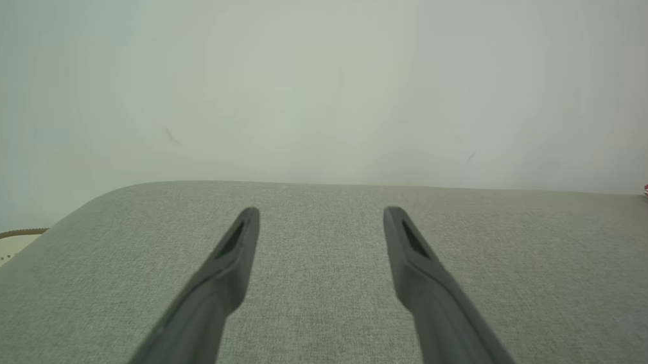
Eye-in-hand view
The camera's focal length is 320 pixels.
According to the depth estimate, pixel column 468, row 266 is 10.8 inches from the camera.
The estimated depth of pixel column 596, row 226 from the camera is 13.9 inches.
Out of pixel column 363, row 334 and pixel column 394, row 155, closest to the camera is pixel column 363, row 334.
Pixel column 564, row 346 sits 8.1 inches from the camera.
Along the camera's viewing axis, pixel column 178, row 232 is 12.2 inches out.
